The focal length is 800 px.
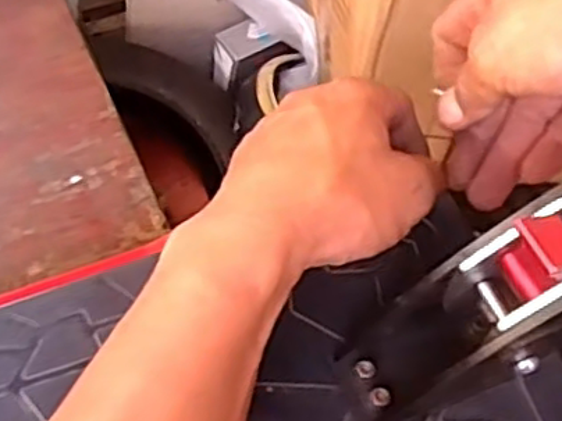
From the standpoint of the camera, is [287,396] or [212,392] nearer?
[212,392]

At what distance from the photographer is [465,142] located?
0.429 m

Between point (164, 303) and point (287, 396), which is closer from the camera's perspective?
point (164, 303)

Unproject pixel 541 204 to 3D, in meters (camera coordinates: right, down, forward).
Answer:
(0.095, -0.002, 0.320)

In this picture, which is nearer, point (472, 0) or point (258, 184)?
point (258, 184)

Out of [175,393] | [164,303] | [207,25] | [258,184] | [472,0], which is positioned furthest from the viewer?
[207,25]

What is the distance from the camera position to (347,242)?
351mm

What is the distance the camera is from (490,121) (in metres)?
0.426

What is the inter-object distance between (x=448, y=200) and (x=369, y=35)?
0.722 feet

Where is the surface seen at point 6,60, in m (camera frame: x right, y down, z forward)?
(-0.199, -0.108, 0.555)

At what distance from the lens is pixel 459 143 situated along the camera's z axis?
1.410 feet

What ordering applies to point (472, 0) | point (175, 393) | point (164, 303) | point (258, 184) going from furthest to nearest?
point (472, 0) → point (258, 184) → point (164, 303) → point (175, 393)

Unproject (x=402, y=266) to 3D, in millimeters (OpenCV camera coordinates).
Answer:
(59, 29, 425)

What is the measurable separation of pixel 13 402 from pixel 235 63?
0.596 m

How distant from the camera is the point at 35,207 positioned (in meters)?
0.496

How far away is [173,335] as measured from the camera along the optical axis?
29.7 centimetres

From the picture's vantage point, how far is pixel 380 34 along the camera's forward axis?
2.033 feet

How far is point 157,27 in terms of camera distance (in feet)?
2.957

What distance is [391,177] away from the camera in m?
0.361

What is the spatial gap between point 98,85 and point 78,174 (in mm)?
77

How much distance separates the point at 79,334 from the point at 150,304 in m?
0.077

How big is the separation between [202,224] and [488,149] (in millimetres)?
165

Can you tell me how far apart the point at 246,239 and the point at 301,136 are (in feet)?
0.212
